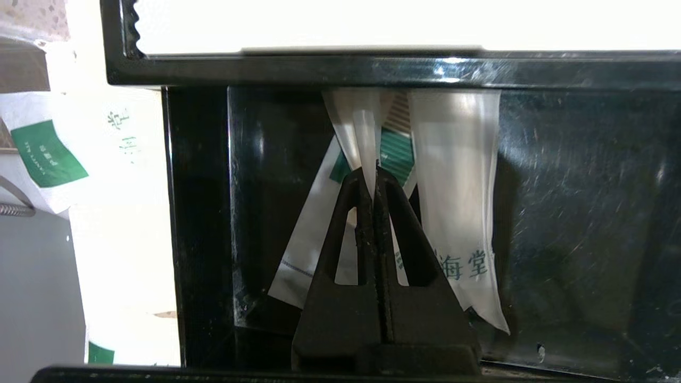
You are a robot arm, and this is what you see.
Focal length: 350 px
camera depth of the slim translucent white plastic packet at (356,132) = 13.2 cm
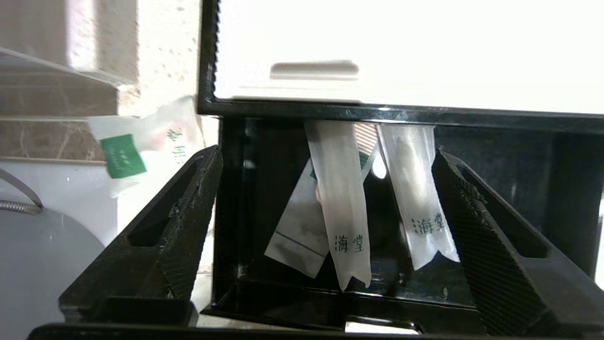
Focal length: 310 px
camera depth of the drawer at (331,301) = 20.0 cm
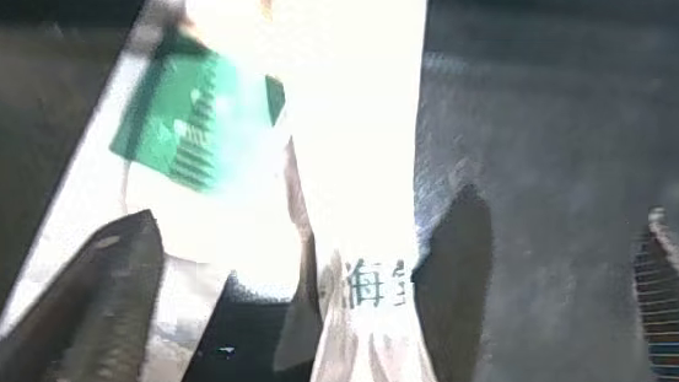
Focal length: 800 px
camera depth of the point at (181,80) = 16.8 cm
